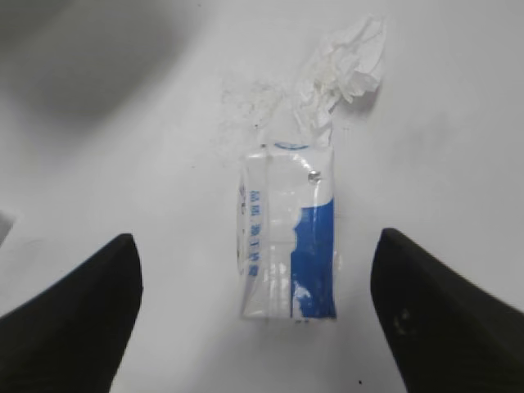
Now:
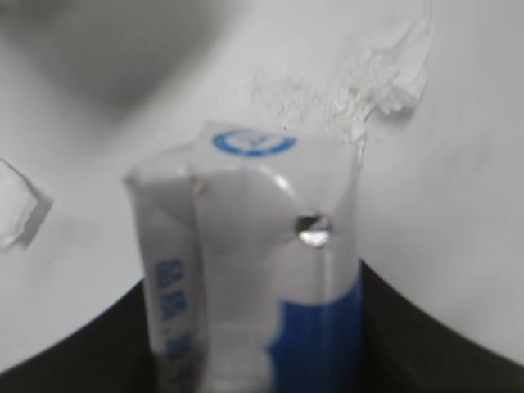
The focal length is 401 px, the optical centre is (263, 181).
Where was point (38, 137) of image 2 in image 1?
[4, 155]
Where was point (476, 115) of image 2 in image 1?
[430, 100]
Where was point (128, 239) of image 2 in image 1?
hidden
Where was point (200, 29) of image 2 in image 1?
[168, 39]
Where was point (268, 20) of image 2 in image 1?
[233, 27]
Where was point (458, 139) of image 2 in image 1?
[417, 123]
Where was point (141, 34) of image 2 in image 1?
[110, 47]
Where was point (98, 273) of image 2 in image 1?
hidden
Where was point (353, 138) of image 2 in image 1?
[320, 124]
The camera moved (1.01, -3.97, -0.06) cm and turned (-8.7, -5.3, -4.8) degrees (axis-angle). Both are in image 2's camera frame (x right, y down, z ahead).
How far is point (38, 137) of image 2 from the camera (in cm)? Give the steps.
Match in image 1: (4, 155)
Lens distortion: small
With the camera's turn undone = (4, 155) rotated by (8.7, 5.3, 4.8) degrees = (54, 76)
Disparity in y = 76 - 137 = -61 px
Pixels from centre = 76 - 181 = -105 px
Depth = (focal length · move down - pixels from centre · move ahead) / disparity = (401 · (-3.97) - (-105) · (-0.06)) / (-61) = (-1591.97 - 6.3) / (-61) = -1598.27 / (-61) = 26.2 cm
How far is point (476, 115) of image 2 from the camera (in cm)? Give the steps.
Match in image 1: (430, 100)
Lens distortion: small
With the camera's turn undone = (430, 100) rotated by (8.7, 5.3, 4.8) degrees = (493, 46)
Disparity in y = 46 - 115 = -69 px
Pixels from centre = 46 - 181 = -135 px
Depth = (focal length · move down - pixels from centre · move ahead) / disparity = (401 · (-3.97) - (-135) · (-0.06)) / (-69) = (-1591.97 - 8.1) / (-69) = -1600.07 / (-69) = 23.2 cm
